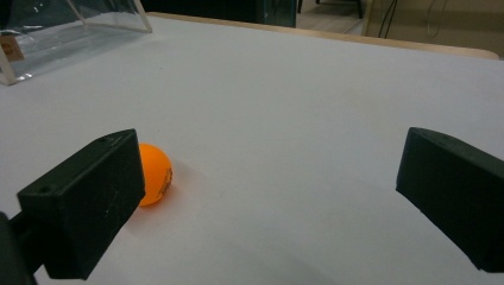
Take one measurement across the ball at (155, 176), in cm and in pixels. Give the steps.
True size ≈ 3.6 cm
Endpoints: (155, 146), (155, 203)
Size in pixels = 203 - 146 = 57 px
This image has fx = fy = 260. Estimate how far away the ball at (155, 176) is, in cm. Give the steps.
Depth = focal length · true size / size in pixels = 260 · 3.6 / 57 = 16.4 cm
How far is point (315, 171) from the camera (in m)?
0.183
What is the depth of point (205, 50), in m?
0.395
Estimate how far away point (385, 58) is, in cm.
32.5
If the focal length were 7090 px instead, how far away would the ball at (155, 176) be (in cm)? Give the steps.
Depth = focal length · true size / size in pixels = 7090 · 3.6 / 57 = 447.8 cm
